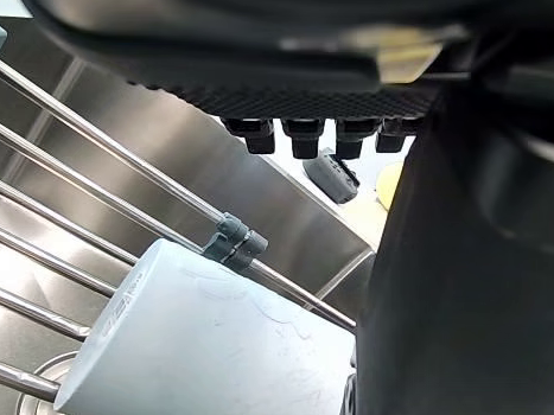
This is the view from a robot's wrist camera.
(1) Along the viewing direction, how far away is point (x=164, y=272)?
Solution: 145 mm
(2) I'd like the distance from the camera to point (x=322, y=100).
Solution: 72 mm
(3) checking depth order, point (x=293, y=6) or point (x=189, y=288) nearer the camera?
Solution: point (x=293, y=6)
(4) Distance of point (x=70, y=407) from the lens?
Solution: 128 mm
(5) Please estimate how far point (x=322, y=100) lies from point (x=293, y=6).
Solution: 30 mm
